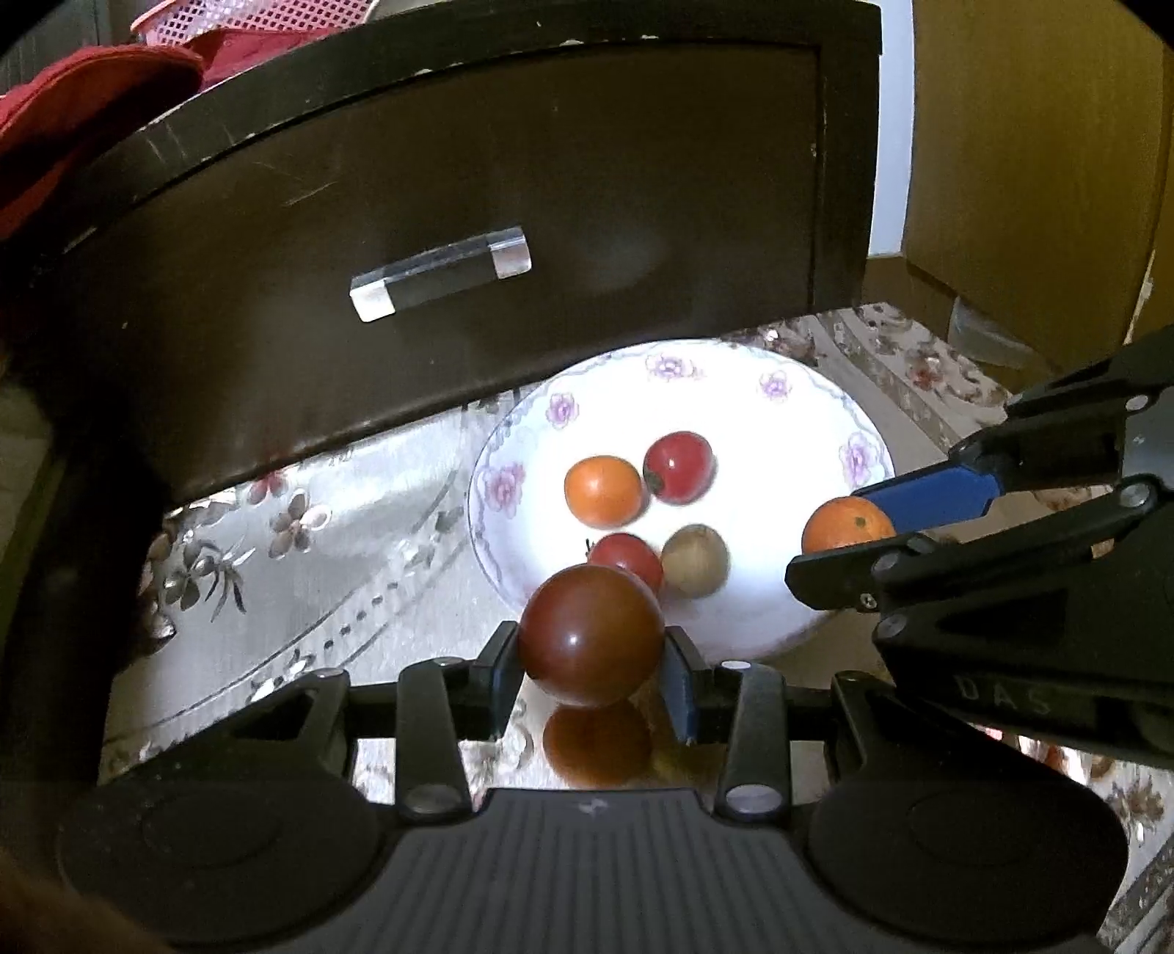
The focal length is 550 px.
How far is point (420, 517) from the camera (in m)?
0.27
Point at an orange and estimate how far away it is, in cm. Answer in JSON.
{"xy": [845, 521], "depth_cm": 14.7}
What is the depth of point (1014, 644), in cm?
6.5
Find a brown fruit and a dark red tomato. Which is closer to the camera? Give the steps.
Brown fruit: pixel (593, 624), depth ~ 12.9 cm
Dark red tomato: pixel (679, 465), depth ~ 22.8 cm
Depths: 12.9 < 22.8
Answer: brown fruit
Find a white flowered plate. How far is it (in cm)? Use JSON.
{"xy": [792, 445], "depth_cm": 24.8}
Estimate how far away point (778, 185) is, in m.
0.26
